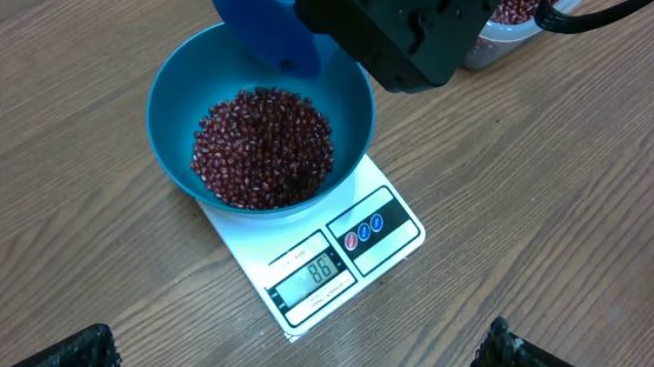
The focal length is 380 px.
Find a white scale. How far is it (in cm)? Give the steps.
Position in the image: (314, 253)
Endpoints: (246, 273), (388, 178)
Size in pixels = sqrt((388 - 246)^2 + (273 - 178)^2) = 171 px
Real size: about 15.2 cm
Distance = focal length * real size / size in pixels = 380 * 15.2 / 171 = 33.8 cm
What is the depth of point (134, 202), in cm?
35.9
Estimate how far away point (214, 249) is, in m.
0.346
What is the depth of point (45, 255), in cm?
34.0
